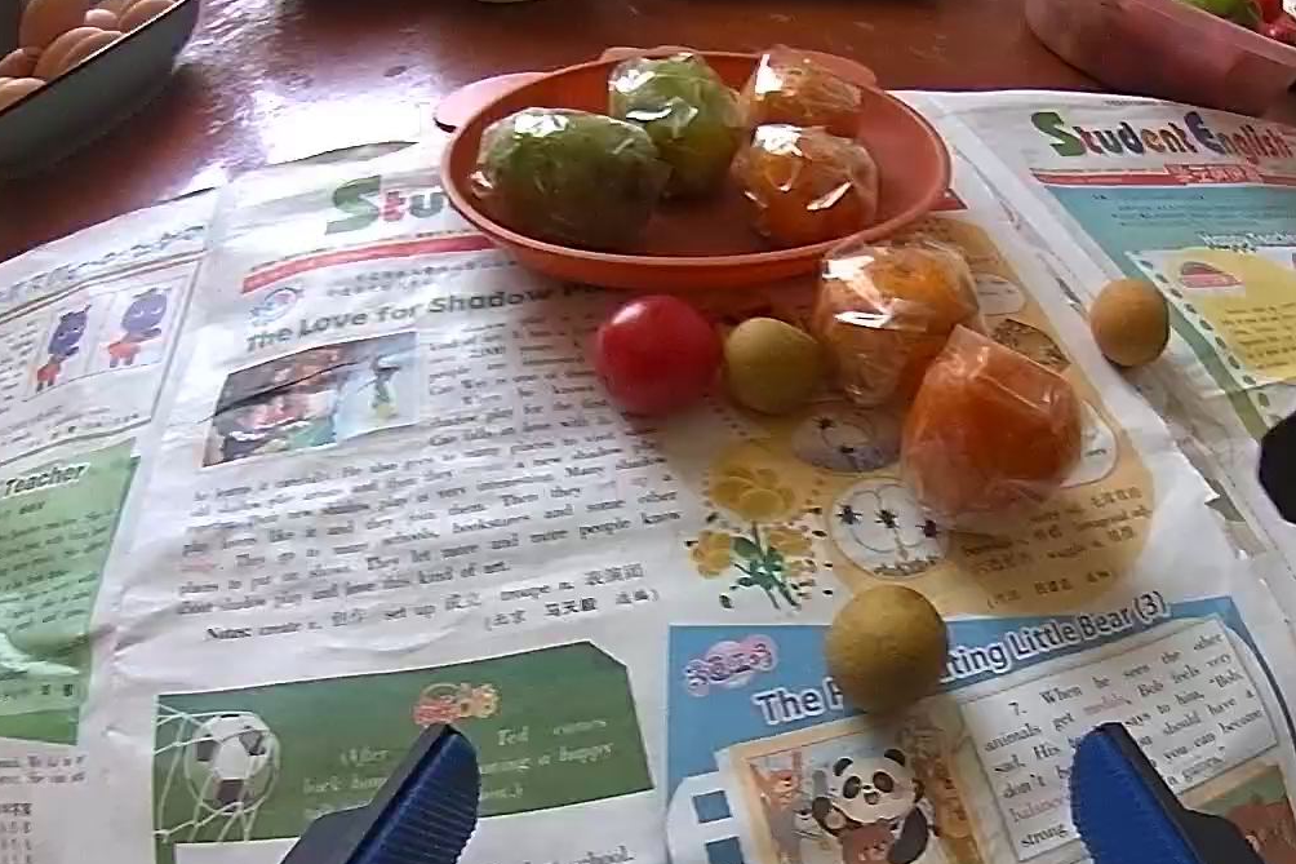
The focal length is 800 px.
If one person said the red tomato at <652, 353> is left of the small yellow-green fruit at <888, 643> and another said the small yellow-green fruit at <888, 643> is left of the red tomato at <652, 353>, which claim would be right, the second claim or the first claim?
the first claim
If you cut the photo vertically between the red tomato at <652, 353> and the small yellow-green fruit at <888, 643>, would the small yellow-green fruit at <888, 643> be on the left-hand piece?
no
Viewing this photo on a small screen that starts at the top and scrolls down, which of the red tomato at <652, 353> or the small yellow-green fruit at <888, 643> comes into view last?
the small yellow-green fruit
